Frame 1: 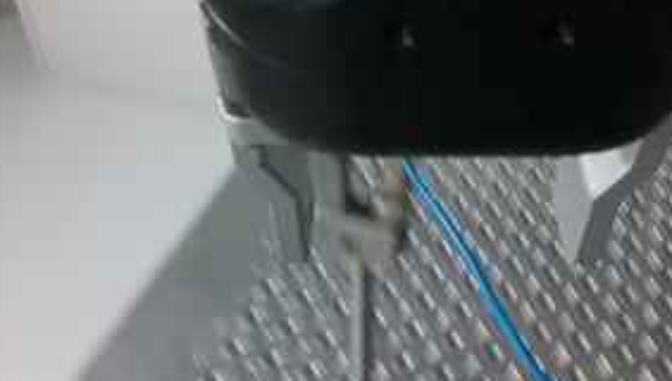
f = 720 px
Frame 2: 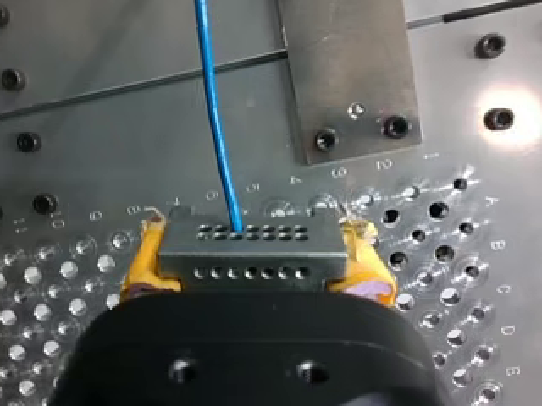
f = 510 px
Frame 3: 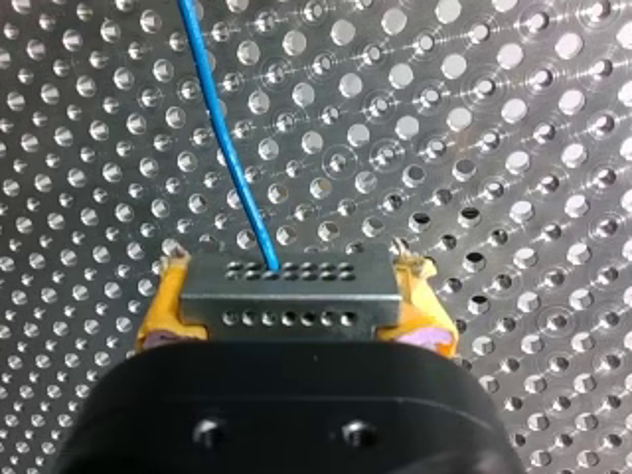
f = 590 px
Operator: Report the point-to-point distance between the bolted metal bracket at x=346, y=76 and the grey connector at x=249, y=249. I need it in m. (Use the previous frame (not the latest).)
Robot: 0.14 m
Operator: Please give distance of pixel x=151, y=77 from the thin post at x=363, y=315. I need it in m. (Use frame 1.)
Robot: 1.47 m
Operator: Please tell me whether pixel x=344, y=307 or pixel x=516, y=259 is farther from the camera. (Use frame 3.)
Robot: pixel x=516, y=259
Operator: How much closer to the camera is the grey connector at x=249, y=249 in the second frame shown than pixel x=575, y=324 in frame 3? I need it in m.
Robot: 0.14 m
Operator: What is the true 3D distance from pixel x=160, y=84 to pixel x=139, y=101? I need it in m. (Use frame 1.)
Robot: 0.09 m
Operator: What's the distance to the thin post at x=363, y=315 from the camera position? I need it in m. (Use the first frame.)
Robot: 0.28 m
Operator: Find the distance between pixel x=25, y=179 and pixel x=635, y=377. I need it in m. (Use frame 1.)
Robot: 1.42 m
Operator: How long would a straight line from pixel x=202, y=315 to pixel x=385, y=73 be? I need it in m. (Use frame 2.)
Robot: 0.17 m
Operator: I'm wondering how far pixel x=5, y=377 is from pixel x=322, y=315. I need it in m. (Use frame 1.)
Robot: 0.98 m
